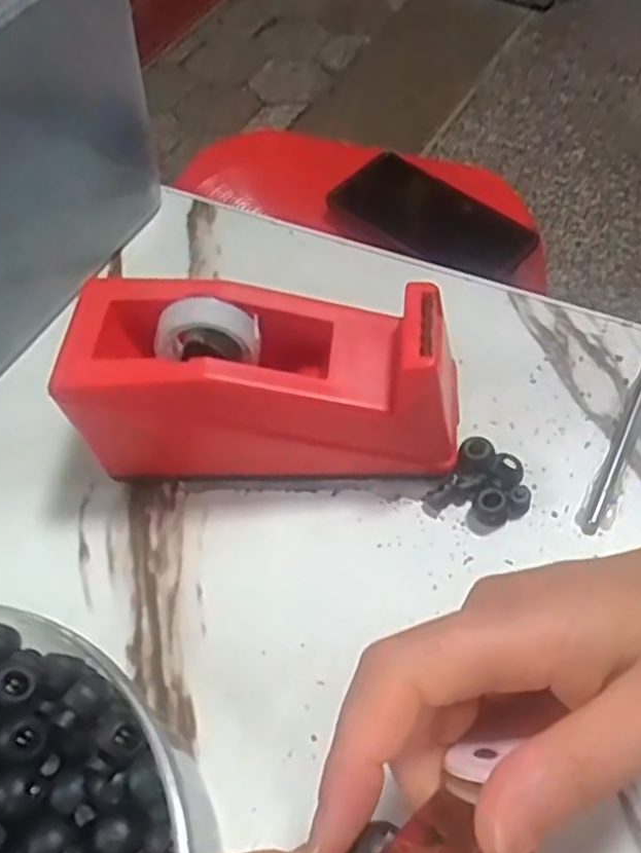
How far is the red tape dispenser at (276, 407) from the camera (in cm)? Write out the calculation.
Opposite edges: (50, 377), (456, 377)
Actual size ≈ 16.6 cm
Size in pixels = 456 - 50 = 406 px
Focal length ≈ 770 px
Distance from the camera = focal length × actual size / size in pixels = 770 × 16.6 / 406 = 31.5 cm
